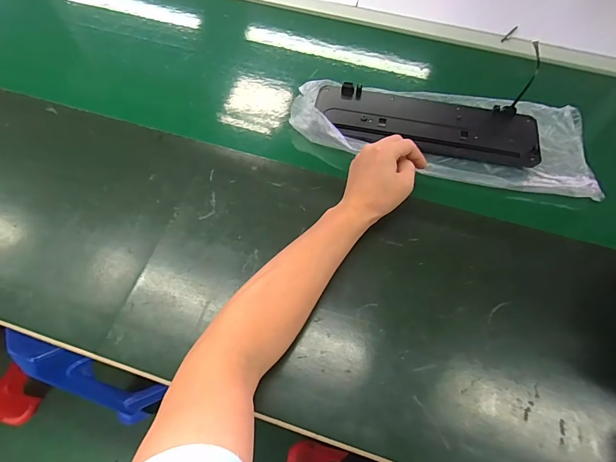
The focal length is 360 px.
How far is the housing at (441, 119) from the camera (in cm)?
60.8
